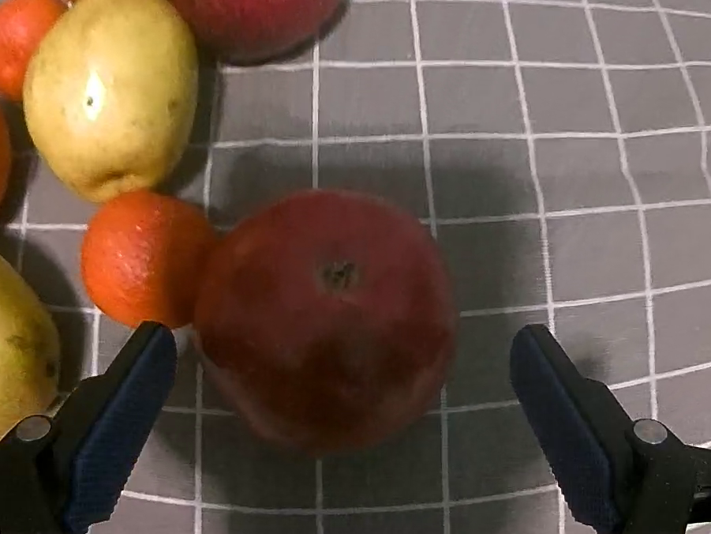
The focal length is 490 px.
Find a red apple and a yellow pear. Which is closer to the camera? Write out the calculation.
Red apple: at (327, 314), depth ≈ 9.9 cm
Yellow pear: at (112, 75), depth ≈ 12.5 cm
Comparison: 9.9 < 12.5
Closer to the camera: red apple
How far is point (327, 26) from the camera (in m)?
0.19
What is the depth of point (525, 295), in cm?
15.9
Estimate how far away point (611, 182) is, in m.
0.17
